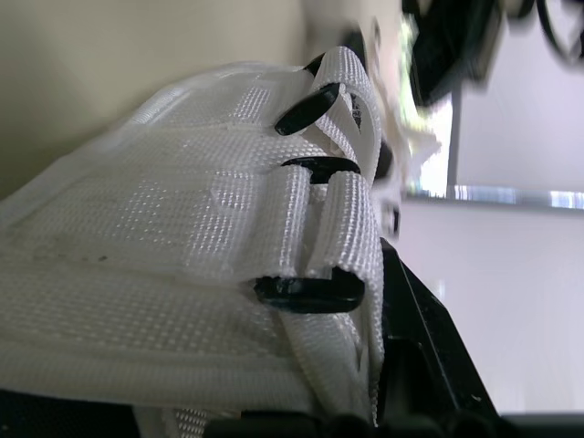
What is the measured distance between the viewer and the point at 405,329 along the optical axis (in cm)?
6.1

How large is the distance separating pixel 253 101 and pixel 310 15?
0.189 meters

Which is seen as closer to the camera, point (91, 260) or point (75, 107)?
point (91, 260)

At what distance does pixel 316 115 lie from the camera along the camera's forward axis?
81 mm

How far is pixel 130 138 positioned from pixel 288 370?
6.6 centimetres

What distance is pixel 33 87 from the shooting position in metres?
0.081

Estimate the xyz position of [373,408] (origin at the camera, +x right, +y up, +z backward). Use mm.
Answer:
(13, -29, -56)

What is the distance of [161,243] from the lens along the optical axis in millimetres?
63

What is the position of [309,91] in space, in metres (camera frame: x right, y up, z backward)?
(0.004, 0.032, -0.088)

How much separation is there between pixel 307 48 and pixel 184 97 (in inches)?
6.59

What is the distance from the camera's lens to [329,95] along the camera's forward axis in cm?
8.2

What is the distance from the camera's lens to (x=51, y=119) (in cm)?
8.6

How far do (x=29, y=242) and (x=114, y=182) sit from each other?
1.9 cm

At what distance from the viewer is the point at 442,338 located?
0.060 meters

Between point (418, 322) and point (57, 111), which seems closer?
point (418, 322)

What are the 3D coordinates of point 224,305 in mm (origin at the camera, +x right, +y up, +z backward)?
(-11, -13, -57)

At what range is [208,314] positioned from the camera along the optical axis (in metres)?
0.057

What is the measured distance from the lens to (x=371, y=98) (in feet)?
0.296

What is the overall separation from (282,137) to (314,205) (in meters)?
0.023

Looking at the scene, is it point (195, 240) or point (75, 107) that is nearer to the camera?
point (195, 240)
